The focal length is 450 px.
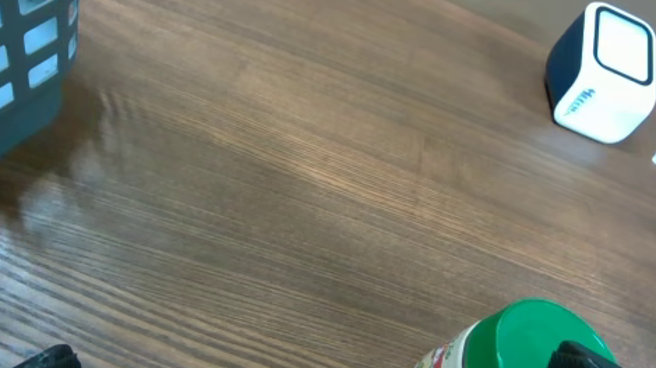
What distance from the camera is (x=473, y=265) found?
32.3 centimetres

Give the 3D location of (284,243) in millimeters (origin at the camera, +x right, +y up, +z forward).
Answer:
(-28, -37, 281)

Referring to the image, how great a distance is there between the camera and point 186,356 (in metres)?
0.220

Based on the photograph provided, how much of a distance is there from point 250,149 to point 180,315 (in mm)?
130

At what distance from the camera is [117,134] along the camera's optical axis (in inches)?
11.42

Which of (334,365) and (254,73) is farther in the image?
(254,73)

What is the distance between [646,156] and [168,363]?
21.22 inches

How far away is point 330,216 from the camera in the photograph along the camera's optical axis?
307mm

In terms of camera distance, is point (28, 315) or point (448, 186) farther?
point (448, 186)

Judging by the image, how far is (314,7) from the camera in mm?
469

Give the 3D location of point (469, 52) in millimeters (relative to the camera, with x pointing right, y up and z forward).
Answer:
(159, 148, 522)

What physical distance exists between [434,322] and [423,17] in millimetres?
381

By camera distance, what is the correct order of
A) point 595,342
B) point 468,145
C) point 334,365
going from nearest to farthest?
point 595,342 < point 334,365 < point 468,145

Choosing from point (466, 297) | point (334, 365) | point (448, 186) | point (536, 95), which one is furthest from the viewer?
point (536, 95)

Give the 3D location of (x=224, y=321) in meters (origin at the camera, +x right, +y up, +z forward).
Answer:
(-0.056, -0.074, 0.238)

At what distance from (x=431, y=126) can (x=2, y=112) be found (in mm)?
318

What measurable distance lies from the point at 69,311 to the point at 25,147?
0.358 feet

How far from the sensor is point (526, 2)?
57.4 centimetres

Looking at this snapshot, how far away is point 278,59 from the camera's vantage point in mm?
395

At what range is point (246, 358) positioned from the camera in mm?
230

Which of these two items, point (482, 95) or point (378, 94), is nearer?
point (378, 94)

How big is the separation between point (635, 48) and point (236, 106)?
0.419 meters

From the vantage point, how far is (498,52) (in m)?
0.546
